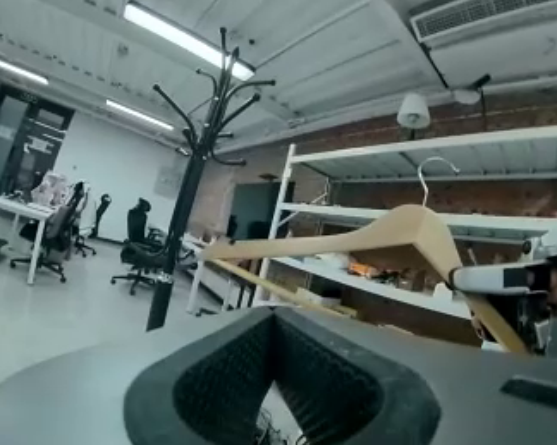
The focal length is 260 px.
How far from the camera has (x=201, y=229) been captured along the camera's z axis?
463.4 centimetres

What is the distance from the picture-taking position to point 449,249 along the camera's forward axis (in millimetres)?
254

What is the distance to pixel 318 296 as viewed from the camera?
2.06 meters

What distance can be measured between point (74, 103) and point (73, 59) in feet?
5.47

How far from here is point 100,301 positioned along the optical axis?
239.3 cm

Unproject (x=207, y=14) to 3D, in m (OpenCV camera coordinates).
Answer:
(-0.621, -1.816, 1.789)

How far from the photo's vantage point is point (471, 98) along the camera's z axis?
1226mm

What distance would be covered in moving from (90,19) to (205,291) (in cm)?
374.8

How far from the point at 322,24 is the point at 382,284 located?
5.951 feet

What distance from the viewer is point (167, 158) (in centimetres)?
548.1

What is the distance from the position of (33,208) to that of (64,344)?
1.48 m

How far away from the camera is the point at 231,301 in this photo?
10.626ft

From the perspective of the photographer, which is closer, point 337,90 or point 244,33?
point 244,33

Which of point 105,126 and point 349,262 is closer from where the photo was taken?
point 349,262

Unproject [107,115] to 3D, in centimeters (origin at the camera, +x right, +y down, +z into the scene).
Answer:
(-356.2, -213.3, 445.3)

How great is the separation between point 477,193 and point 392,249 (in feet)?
2.48

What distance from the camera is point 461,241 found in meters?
1.63

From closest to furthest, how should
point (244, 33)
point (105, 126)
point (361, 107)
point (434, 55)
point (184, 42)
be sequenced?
point (434, 55), point (184, 42), point (244, 33), point (361, 107), point (105, 126)

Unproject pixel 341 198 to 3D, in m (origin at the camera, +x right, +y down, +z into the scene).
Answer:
(0.607, -0.226, 2.470)

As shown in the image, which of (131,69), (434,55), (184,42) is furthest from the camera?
(131,69)

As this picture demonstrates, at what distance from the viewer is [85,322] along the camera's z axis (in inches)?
75.01

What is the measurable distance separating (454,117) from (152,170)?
18.146ft

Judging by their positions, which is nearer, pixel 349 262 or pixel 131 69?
pixel 349 262
